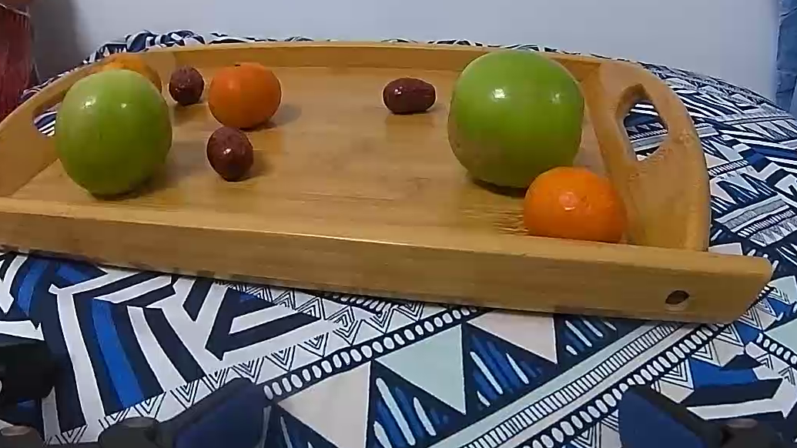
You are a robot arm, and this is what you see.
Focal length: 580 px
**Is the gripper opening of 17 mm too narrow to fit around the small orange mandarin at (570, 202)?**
Yes

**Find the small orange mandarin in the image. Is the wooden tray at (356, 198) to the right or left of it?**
Left

